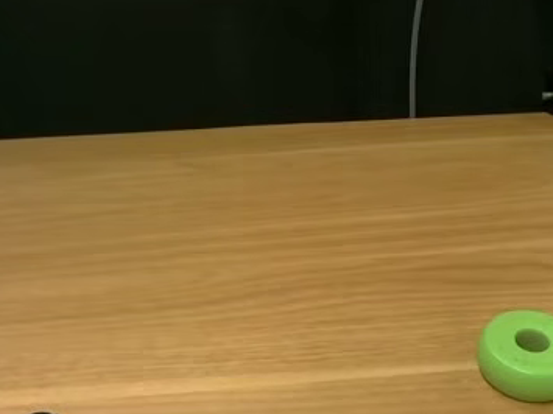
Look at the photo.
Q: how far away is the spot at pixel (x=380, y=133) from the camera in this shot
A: About 57.9 cm
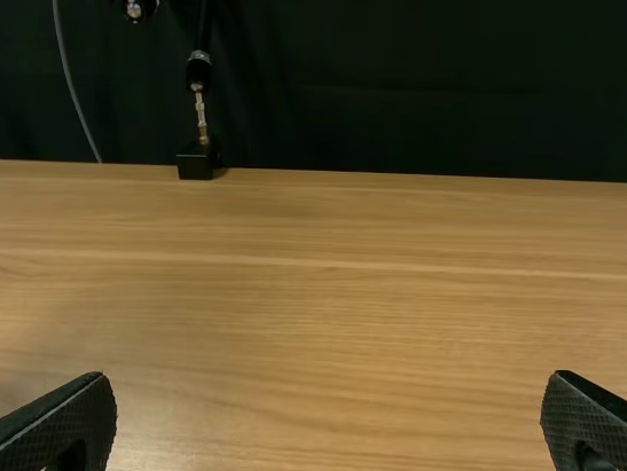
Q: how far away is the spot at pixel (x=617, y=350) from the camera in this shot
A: About 32.0 cm
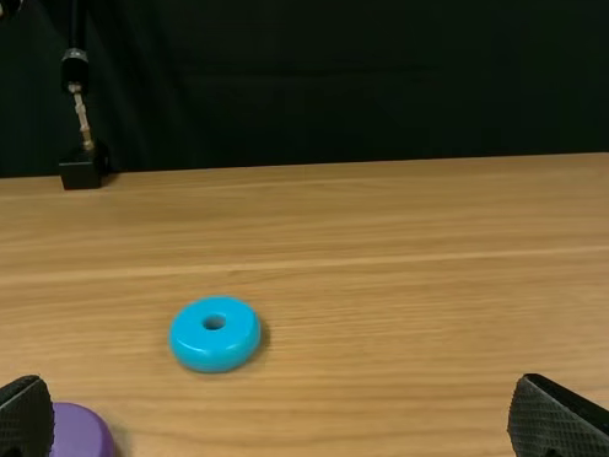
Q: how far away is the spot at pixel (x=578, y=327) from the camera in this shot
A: About 35.3 cm
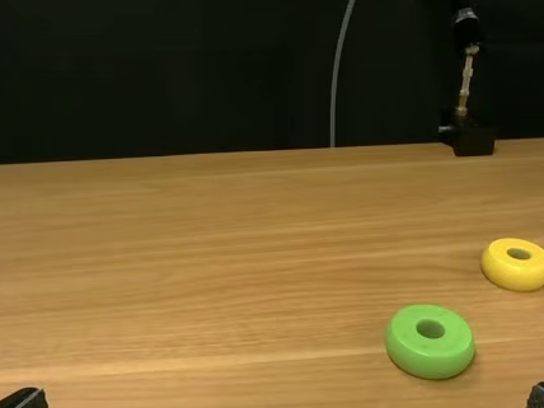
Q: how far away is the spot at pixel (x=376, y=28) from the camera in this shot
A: About 64.6 cm
